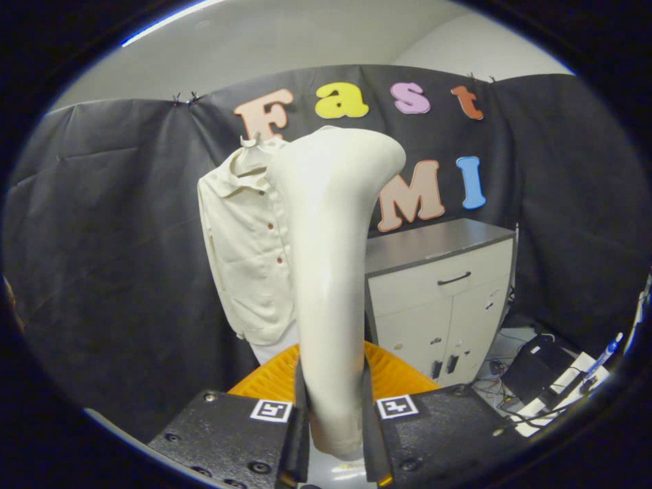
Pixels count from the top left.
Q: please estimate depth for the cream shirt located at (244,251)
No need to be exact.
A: 27 cm.
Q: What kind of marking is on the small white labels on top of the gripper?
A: Black-and-white square fiducial-style markers
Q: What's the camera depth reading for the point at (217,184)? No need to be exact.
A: 27 cm.
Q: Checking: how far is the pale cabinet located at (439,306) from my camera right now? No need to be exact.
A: 27 cm.
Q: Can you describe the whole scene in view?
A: A gripper holds a long, smooth, off-white object upright in front of the camera. Behind it, a cream shirt hangs beside a pale cabinet with a dark top, against black cloth decorated with colourful letters. Some cables and a dark item lie in the lower right.
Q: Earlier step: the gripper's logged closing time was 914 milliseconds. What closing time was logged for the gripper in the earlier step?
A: The logged closing time was 914 milliseconds.
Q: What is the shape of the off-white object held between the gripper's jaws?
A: It is long and rounded, flaring out to one side at the top.
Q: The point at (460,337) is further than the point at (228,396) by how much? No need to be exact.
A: 23 cm.
